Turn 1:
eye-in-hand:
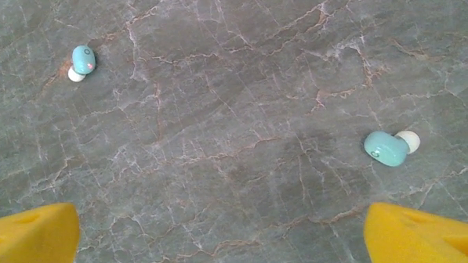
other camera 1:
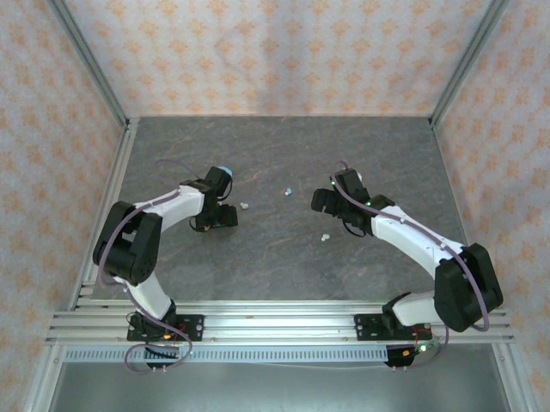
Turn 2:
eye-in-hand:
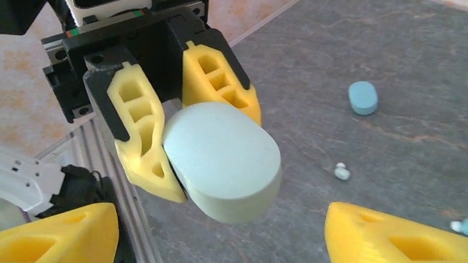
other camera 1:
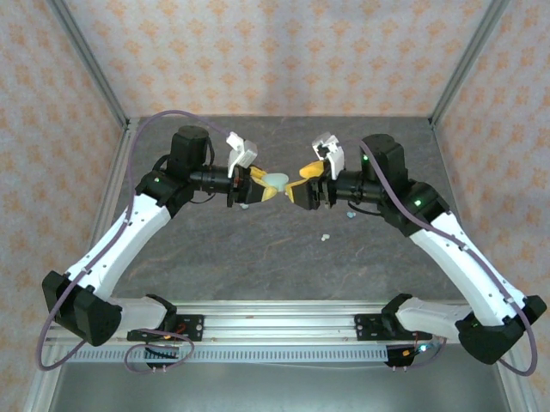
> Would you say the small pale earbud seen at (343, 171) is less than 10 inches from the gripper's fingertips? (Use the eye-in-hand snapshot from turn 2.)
No.
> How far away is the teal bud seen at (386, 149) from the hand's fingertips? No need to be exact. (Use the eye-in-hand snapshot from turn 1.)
About 4 inches from the teal bud seen at (386, 149).
